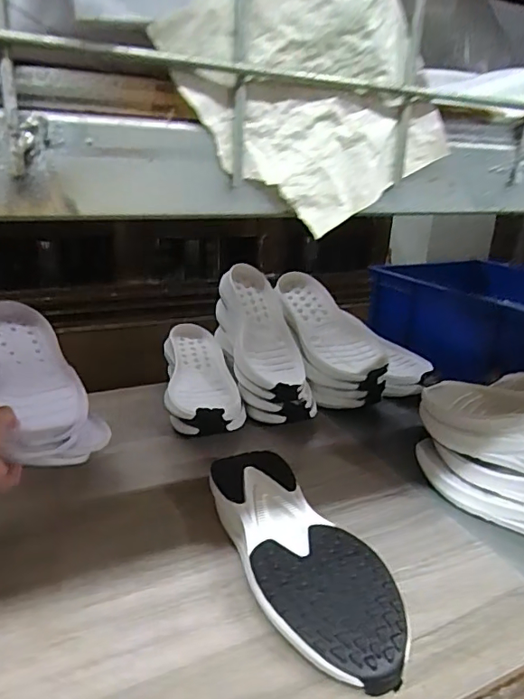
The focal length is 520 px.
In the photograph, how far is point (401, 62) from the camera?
185 mm

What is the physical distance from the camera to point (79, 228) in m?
1.484

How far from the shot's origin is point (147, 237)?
1631 mm

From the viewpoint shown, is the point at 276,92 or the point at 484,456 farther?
the point at 484,456

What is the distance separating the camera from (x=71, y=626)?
1.408 feet

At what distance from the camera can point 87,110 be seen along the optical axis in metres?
0.149

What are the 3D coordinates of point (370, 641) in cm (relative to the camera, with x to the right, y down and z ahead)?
(8.3, 22.4, 39.7)

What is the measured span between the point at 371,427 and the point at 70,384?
43.1cm

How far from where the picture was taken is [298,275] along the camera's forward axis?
957 millimetres

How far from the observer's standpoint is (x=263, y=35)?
161 mm

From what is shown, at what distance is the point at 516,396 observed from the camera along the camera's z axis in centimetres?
64.8

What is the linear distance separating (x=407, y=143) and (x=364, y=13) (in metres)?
0.048

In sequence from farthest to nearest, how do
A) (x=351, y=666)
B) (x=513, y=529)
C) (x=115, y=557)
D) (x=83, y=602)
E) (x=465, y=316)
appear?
(x=465, y=316)
(x=513, y=529)
(x=115, y=557)
(x=83, y=602)
(x=351, y=666)

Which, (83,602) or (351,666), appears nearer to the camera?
(351,666)

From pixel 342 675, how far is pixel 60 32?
16.94 inches

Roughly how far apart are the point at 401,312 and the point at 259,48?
95.3 cm

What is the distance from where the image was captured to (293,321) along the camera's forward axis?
882 mm

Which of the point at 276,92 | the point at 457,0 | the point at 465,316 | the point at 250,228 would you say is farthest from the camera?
the point at 250,228

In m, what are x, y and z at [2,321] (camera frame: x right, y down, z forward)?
(-0.373, -0.041, 0.744)

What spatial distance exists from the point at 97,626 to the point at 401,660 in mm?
246

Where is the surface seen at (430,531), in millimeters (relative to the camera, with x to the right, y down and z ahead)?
(182, 197, 560)

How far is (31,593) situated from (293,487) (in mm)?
264

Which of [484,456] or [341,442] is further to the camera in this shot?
[341,442]
